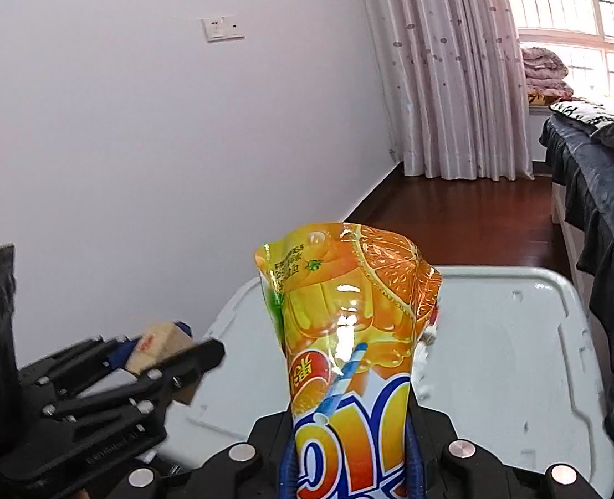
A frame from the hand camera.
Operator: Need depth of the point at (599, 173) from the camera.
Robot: About 52.0 cm from the camera.
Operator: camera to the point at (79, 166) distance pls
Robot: About 60.6 cm from the camera.
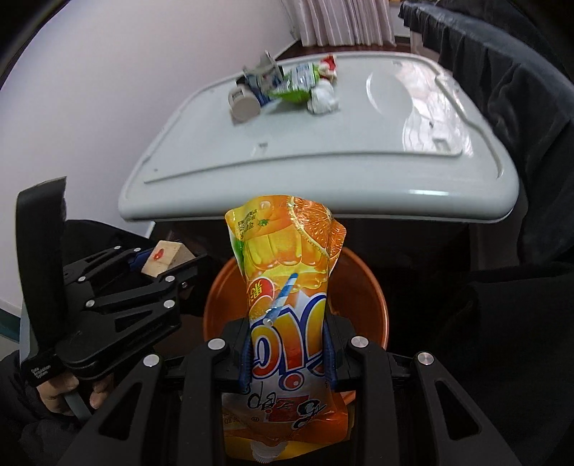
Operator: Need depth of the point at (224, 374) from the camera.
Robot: About 6.6 cm from the camera.
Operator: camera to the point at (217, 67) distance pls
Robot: About 75.9 cm from the camera.
